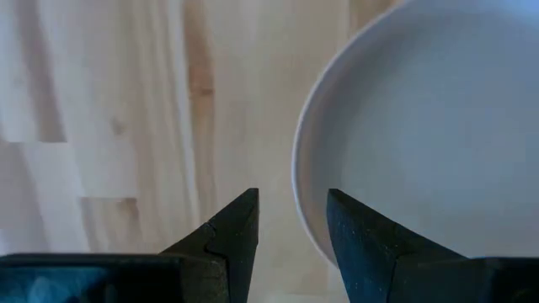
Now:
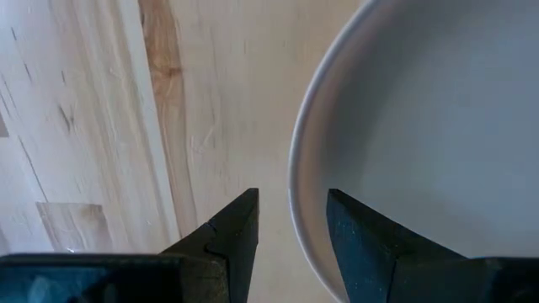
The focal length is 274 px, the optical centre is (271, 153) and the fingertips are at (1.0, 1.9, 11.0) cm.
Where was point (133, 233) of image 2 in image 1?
[161, 224]
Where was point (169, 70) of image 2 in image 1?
[203, 90]
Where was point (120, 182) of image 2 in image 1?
[154, 178]
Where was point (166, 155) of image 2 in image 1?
[195, 157]
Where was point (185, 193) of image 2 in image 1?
[209, 187]
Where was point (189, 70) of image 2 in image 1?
[218, 91]
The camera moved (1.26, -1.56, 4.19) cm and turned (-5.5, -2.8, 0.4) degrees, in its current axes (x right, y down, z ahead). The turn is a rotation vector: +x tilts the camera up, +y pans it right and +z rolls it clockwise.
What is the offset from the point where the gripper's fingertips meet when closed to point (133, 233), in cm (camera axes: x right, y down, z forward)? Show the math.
Match in image 1: (161, 224)
Lens distortion: small
Corrected for the turn = (161, 224) rotated by (5.5, 2.8, -0.4) degrees = (179, 196)
Disparity in x = 179 - 133 = 46 px
Pixels from centre = 179 - 271 = -92 px
Depth = (focal length * move right - pixels from centre * move ahead) / disparity = (274 * 1.26 - (-92) * 4.19) / 46 = (345.24 - (-385.48)) / 46 = 730.72 / 46 = 15.9 cm
Right of the camera = (x - centre x) * depth / focal length = (133 - 271) * 15.9 / 274 = -8.0 cm
Down from the camera = (y - centre y) * depth / focal length = (233 - 153) * 15.9 / 274 = 4.6 cm
From the fingertips = (right, down, depth) - fingertips = (-8.0, 4.6, 15.9) - (1.0, 1.9, 11.0) = (-9.0, 2.7, 4.9) cm
Is that point where the fingertips would close? no
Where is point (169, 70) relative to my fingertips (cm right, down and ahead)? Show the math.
Match in image 1: (203, 90)
Lens distortion: small
Corrected for the turn = (203, 90) rotated by (5.5, 2.8, -0.4) degrees = (215, 63)
Disparity in x = 215 - 169 = 46 px
Pixels from centre = 215 - 271 = -56 px
Depth = (focal length * move right - pixels from centre * move ahead) / disparity = (274 * 1.26 - (-56) * 4.19) / 46 = (345.24 - (-234.64)) / 46 = 579.88 / 46 = 12.6 cm
Right of the camera = (x - centre x) * depth / focal length = (169 - 271) * 12.6 / 274 = -4.7 cm
Down from the camera = (y - centre y) * depth / focal length = (70 - 153) * 12.6 / 274 = -3.8 cm
From the fingertips = (right, down, depth) - fingertips = (-4.7, -3.8, 12.6) - (1.0, 1.9, 11.0) = (-5.7, -5.7, 1.6) cm
Is that point where the fingertips would close? no
